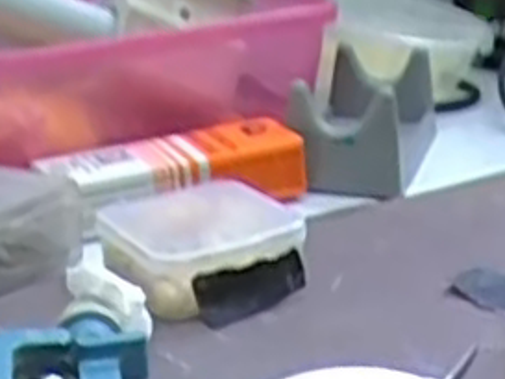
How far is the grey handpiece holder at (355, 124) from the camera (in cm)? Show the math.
Edges: (344, 44), (345, 195)
Actual size ≈ 6.6 cm
Size in pixels = √((345 − 344)² + (195 − 44)²) = 151 px
Focal length ≈ 1090 px
Distance = focal length × actual size / size in pixels = 1090 × 6.6 / 151 = 47.6 cm
